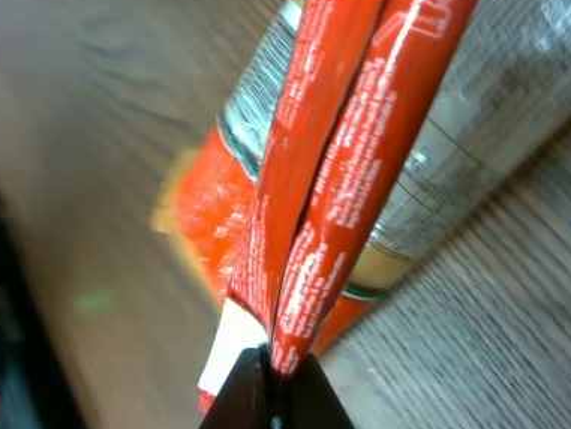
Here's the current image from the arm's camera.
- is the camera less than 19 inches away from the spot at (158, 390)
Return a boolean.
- True
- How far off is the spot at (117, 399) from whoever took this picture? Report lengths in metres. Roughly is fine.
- 0.28 metres, roughly.
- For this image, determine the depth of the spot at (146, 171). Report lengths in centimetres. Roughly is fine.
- 24 centimetres or so.
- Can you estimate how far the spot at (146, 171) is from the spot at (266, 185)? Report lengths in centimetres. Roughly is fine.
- It comes to 18 centimetres.
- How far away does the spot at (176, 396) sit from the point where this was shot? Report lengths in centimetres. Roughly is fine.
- Close to 24 centimetres.
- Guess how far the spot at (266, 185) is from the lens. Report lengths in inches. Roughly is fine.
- Around 3 inches.
